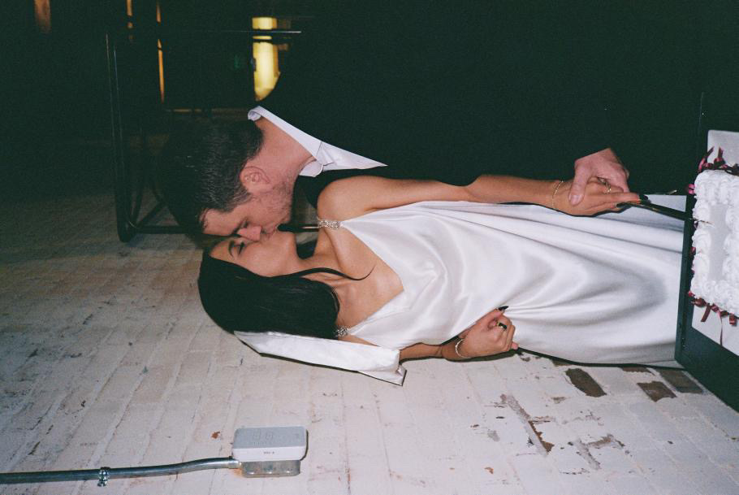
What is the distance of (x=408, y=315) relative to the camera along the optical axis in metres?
1.83

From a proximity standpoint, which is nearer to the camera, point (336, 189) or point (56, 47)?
point (336, 189)

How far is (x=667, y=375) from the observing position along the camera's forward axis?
2057 mm

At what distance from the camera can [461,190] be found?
5.98 feet

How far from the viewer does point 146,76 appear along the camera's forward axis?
36.7 feet

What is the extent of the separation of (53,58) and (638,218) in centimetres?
932

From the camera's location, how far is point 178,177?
1856mm

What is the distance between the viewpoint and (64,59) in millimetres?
9281

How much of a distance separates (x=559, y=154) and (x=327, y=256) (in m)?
0.78

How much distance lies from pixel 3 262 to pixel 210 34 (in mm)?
1728

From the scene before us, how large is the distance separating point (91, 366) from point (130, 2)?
37.6 ft

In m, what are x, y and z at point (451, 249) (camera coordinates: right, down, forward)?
(0.25, 0.00, 1.82)

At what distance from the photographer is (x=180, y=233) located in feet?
12.7

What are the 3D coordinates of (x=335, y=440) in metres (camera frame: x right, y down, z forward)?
(-0.10, 0.55, 1.73)

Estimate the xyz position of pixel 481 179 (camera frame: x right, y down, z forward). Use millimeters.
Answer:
(337, -204, 1815)

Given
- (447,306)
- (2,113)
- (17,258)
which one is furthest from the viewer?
(2,113)

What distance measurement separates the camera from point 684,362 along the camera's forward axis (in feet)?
4.89

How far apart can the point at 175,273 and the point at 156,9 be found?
1145 centimetres

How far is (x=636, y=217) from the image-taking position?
6.06 feet

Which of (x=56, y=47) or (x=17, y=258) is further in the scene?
(x=56, y=47)

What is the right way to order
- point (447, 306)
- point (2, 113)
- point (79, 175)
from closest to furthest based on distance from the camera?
point (447, 306) < point (79, 175) < point (2, 113)

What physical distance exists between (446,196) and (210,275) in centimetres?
81

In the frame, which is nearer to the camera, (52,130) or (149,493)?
(149,493)
